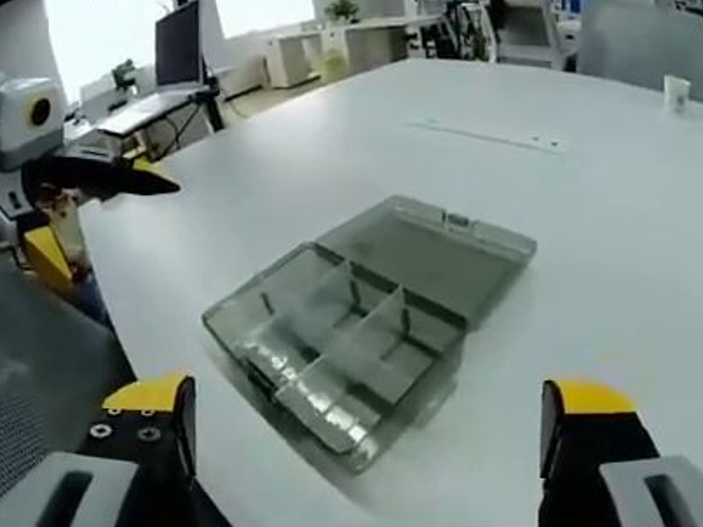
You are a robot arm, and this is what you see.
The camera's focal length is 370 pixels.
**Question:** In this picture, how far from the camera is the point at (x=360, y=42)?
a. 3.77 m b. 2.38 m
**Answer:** a.

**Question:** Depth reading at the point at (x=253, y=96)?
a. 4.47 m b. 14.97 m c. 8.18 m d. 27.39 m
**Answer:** a.

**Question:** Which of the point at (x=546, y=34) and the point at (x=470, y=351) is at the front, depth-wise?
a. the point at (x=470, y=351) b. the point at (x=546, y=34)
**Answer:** a.

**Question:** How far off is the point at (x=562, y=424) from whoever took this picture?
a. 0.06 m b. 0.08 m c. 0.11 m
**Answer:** b.

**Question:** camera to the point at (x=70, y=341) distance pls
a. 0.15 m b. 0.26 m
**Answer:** b.

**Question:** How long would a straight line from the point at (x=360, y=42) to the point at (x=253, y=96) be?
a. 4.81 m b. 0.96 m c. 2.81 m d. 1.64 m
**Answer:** d.

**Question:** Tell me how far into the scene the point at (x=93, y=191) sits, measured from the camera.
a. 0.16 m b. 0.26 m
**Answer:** b.

